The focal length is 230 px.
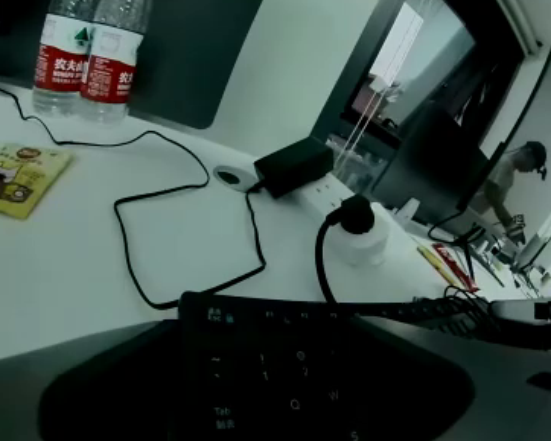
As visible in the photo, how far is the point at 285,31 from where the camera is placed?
418 millimetres

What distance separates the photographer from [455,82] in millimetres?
809

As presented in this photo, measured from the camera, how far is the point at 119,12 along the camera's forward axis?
161mm

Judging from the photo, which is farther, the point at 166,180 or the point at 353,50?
the point at 353,50

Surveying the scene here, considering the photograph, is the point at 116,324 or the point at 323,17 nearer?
the point at 116,324

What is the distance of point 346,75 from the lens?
560mm

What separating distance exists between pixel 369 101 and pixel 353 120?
93 mm

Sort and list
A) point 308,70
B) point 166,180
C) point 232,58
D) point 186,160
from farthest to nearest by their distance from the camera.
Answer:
point 308,70, point 232,58, point 186,160, point 166,180

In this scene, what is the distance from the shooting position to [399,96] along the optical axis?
31.55 inches

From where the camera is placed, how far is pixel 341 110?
25.09 inches

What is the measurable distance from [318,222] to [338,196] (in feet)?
0.126

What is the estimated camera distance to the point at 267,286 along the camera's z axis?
15.8cm

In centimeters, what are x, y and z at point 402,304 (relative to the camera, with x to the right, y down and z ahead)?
(9.5, 6.4, 15.7)

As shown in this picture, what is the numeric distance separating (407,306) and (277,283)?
101mm

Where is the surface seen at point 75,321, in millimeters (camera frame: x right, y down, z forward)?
(-91, 48, 80)

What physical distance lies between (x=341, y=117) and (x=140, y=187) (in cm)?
67.4

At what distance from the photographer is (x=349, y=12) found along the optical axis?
16.38 inches

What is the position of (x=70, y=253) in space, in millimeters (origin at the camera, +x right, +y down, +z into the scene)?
(-116, 20, 103)

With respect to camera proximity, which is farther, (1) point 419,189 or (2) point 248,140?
(2) point 248,140

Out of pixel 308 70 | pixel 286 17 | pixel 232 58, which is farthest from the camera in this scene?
pixel 308 70

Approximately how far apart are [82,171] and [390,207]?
0.561 meters

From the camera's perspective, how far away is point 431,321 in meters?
0.150
